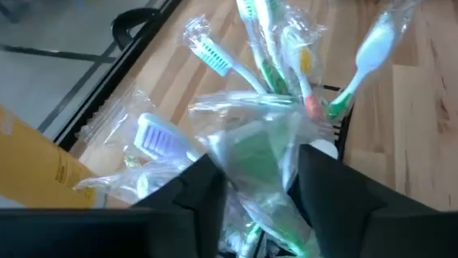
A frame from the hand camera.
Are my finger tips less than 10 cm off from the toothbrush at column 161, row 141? yes
